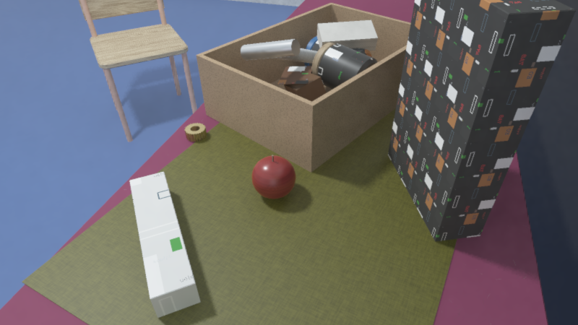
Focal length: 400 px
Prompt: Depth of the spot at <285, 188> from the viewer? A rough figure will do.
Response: 55 cm

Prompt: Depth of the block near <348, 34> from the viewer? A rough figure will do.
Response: 78 cm

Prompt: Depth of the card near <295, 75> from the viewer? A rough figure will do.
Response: 74 cm

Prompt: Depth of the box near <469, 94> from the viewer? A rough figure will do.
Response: 40 cm

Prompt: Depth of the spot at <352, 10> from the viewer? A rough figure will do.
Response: 87 cm

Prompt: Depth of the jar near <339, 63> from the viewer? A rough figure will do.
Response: 70 cm

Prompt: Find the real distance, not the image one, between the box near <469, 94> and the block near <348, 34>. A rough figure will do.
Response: 43 cm

